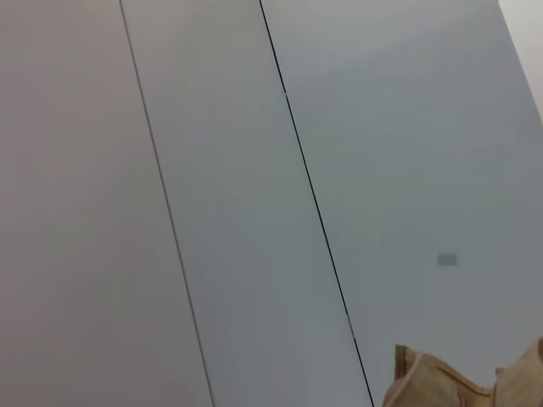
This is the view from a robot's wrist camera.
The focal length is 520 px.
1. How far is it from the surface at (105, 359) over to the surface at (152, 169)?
Roughly 23.2 cm in a straight line.
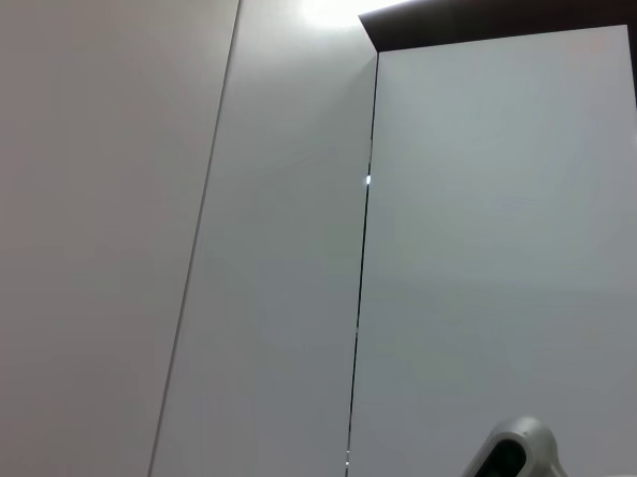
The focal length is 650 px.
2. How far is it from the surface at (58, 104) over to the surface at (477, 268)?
Roughly 63.4 cm in a straight line.
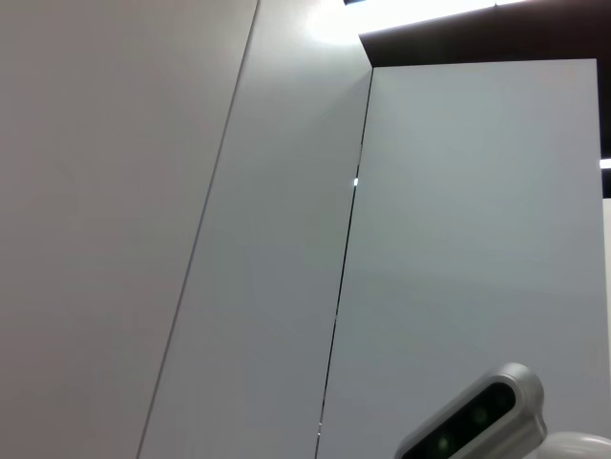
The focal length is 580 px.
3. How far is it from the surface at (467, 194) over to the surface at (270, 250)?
Roughly 40.3 cm in a straight line.
